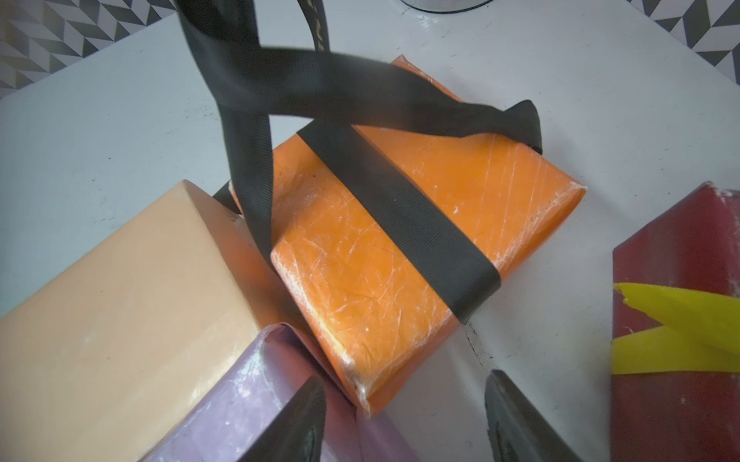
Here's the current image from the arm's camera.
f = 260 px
How far should I advance the hand so its fingertips are level with the orange gift box @ (x=379, y=318) (inches)? A rough figure will do. Tell me briefly.
Answer: About 1 in.
